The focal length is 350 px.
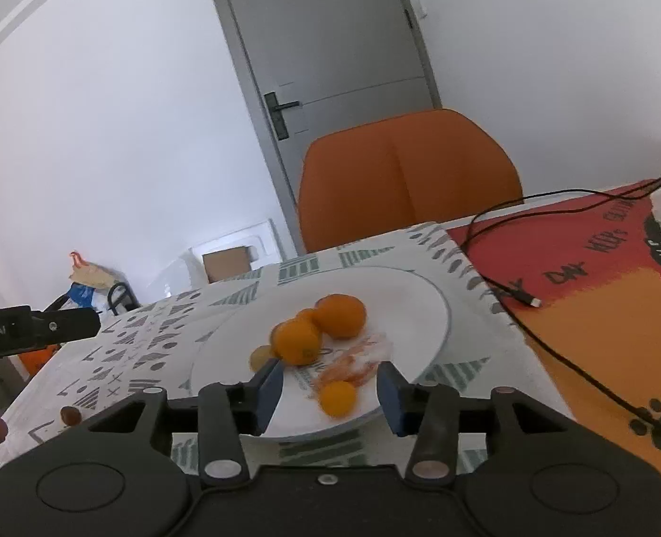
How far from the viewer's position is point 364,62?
1464 millimetres

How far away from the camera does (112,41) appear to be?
1.314m

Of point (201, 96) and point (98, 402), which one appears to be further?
point (201, 96)

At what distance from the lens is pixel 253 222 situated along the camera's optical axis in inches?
68.54

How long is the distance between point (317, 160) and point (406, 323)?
1.759 ft

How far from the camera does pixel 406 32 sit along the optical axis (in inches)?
55.38

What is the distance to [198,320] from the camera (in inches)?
16.98

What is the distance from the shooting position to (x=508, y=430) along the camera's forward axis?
6.4cm

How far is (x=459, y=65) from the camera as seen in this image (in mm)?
1189

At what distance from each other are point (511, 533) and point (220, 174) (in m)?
1.776

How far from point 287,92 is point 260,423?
5.472ft

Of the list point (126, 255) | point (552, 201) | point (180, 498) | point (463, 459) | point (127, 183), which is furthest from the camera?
point (126, 255)

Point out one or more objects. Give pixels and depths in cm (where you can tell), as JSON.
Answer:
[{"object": "small orange fruit", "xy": [338, 399], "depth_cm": 21.8}, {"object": "small brownish fruit", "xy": [261, 356]}, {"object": "white plate", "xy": [431, 316], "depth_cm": 25.2}, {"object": "orange chair", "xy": [408, 173], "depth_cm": 75.3}]

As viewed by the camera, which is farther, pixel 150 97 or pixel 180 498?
pixel 150 97

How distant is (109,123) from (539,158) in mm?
1940

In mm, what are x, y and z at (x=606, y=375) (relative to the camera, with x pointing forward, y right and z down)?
(180, 190, 71)

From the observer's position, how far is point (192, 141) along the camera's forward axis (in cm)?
157.0

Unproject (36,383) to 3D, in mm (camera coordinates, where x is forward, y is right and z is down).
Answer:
(410, -485, 182)
